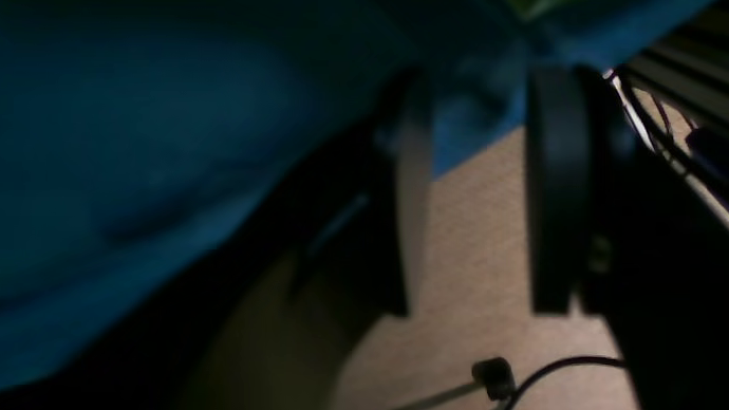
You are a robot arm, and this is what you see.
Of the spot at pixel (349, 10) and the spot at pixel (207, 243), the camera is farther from the spot at pixel (207, 243).
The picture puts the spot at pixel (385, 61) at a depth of 14.0 cm.
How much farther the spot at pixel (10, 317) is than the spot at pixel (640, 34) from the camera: 4.2 cm.
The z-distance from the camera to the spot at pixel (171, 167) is 15.7 cm.
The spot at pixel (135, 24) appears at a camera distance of 14.2 cm.
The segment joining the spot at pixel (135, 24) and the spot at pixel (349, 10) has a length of 4.8 cm.
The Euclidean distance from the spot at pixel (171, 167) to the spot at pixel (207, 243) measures 2.3 cm.
